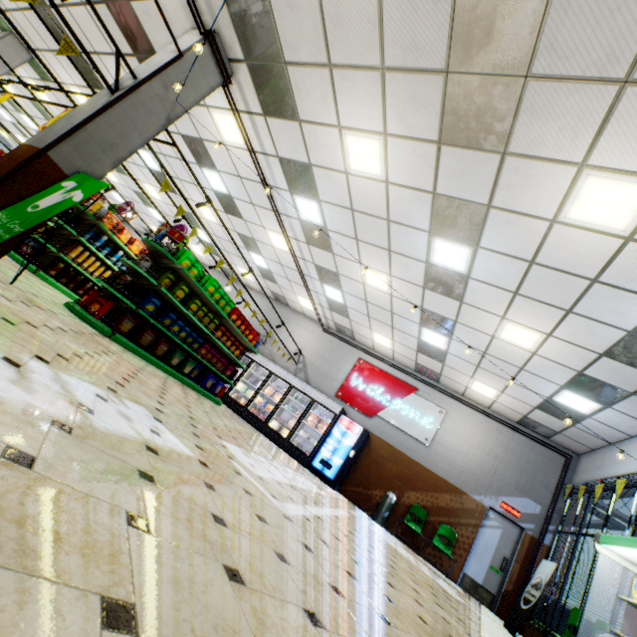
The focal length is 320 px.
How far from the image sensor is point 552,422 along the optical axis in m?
9.02

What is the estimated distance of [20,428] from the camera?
3.90ft

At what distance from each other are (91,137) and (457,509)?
12.2 metres

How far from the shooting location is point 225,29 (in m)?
5.24

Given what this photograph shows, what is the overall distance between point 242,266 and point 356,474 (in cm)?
951

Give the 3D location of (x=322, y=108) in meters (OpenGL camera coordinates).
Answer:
(0.08, 3.52, -5.35)

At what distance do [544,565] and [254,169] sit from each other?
1138cm

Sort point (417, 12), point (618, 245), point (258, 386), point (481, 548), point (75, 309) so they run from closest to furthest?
1. point (417, 12)
2. point (618, 245)
3. point (75, 309)
4. point (481, 548)
5. point (258, 386)

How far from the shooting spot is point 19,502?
2.83ft

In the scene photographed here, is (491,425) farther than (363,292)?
Yes

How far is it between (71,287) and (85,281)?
0.48m

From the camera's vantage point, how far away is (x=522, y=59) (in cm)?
342

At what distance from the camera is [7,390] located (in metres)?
1.39

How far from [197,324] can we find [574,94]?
298 inches

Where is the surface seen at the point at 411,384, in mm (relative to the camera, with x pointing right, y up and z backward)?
(3445, -2450, -11789)

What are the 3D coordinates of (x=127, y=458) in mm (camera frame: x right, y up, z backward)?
(-958, -703, -1602)

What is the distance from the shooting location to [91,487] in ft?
3.78

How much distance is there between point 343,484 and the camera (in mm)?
10570

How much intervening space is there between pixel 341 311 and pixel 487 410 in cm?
598

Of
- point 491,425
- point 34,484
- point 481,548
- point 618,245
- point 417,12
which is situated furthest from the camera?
point 491,425

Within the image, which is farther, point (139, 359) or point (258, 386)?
point (258, 386)

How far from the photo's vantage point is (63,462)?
1.18m

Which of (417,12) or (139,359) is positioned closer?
(417,12)
